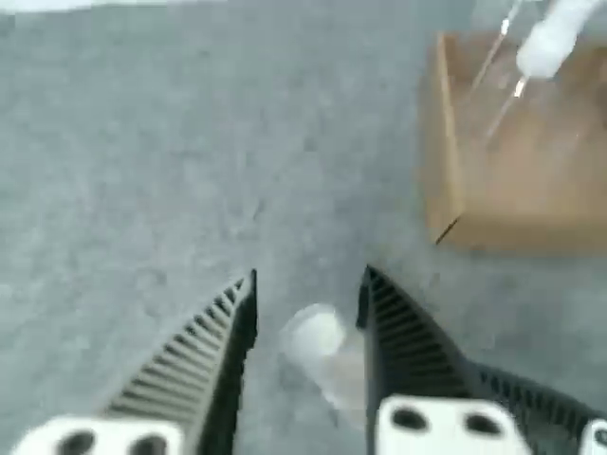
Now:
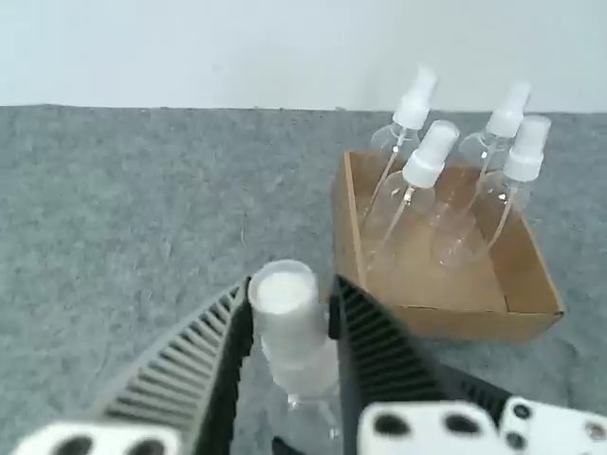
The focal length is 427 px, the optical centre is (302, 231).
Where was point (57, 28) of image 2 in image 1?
out of view
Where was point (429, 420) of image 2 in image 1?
on the gripper
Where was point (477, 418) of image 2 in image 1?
on the gripper
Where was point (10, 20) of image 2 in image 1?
out of view
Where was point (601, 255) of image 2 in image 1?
out of view
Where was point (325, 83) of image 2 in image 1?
out of view
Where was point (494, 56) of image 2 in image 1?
out of view
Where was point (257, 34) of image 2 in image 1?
out of view
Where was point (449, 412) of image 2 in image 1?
on the gripper
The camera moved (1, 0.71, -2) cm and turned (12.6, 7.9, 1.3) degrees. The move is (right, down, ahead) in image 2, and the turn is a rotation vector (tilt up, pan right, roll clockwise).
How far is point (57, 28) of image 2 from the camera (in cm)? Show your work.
In image 1: out of view, so can't triangulate
Depth ≈ 44.6 cm
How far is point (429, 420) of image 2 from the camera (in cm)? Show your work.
In image 1: it moves with the camera, so can't triangulate
Depth ≈ 7.1 cm
